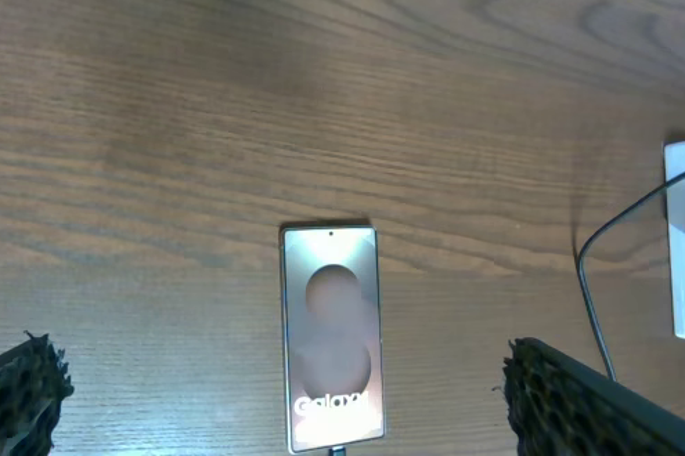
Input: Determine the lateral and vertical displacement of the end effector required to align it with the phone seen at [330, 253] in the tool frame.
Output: 4.0 cm to the right and 10.6 cm down
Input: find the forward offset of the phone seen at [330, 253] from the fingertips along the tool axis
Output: about 21.6 cm
